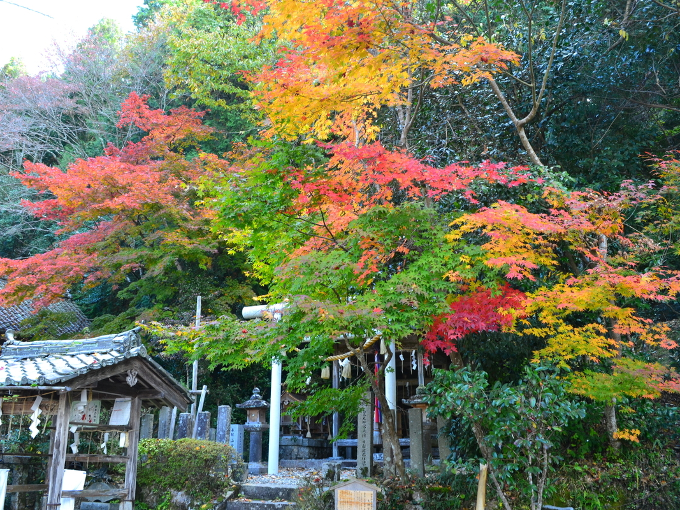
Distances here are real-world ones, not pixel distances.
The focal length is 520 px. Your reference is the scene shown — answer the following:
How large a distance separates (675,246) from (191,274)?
43.6ft

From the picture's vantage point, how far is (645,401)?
30.7 feet

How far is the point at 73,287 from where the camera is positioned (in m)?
21.7

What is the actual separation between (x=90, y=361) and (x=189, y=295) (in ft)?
26.7

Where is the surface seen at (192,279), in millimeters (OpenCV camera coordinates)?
(-4707, 782, 16629)

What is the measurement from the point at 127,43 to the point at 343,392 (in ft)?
75.8

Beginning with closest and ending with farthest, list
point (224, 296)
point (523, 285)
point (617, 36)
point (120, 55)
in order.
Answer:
1. point (523, 285)
2. point (617, 36)
3. point (224, 296)
4. point (120, 55)

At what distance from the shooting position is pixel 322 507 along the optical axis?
822 cm

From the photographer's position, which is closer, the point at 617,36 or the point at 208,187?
the point at 208,187

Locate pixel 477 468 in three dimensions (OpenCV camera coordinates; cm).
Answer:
(202, 314, 770)

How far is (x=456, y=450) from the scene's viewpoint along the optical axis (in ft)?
30.4

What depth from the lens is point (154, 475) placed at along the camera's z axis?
32.2 feet

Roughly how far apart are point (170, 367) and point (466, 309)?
12.7m

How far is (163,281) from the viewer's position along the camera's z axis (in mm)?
16325

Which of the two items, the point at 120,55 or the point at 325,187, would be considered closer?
the point at 325,187

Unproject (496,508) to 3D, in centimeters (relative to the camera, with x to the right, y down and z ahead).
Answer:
(228, 369, 765)

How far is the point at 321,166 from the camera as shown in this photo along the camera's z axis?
26.8 ft

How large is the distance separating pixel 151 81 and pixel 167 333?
1820 cm

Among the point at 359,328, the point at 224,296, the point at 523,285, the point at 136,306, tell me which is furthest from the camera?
the point at 136,306

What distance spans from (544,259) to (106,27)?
28.8 metres

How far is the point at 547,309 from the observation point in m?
7.41

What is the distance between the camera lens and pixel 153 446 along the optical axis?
10.2m

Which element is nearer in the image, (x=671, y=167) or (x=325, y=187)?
(x=325, y=187)
